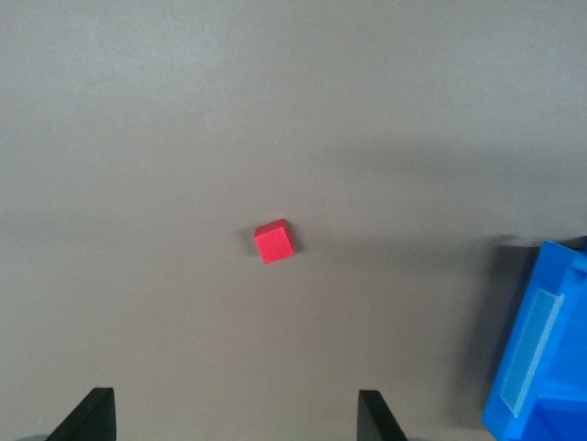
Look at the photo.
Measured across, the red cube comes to 1.4 inches.
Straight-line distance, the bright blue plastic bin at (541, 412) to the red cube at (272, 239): 16.0 inches.
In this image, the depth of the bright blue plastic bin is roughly 20.2 inches.
